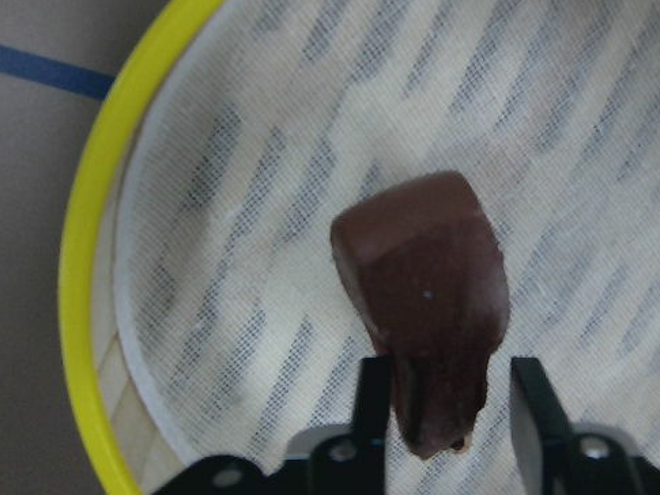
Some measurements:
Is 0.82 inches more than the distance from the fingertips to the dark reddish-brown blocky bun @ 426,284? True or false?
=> false
